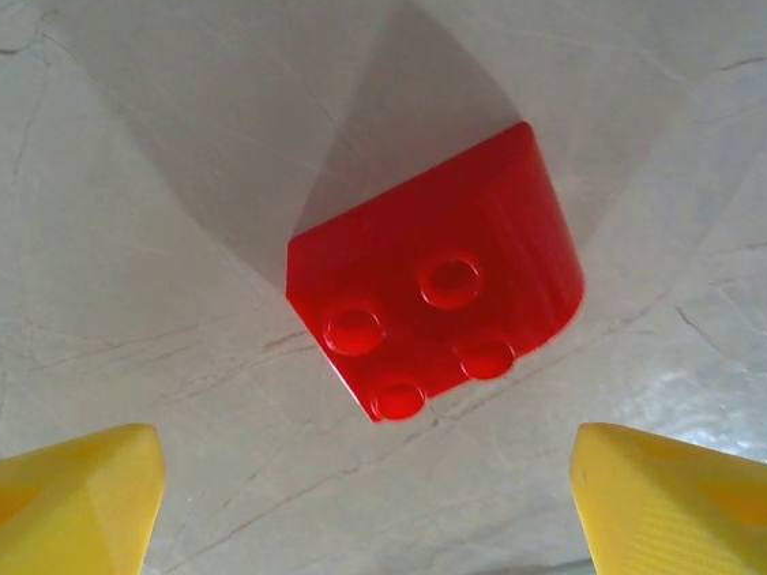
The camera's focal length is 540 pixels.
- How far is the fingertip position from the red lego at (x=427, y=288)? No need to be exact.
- My estimate: 3 cm.
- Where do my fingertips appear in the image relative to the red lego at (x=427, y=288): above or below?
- In the image, the fingertips are below the red lego at (x=427, y=288).
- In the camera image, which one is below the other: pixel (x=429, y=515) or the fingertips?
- Pixel (x=429, y=515) appears below the fingertips in the camera image.
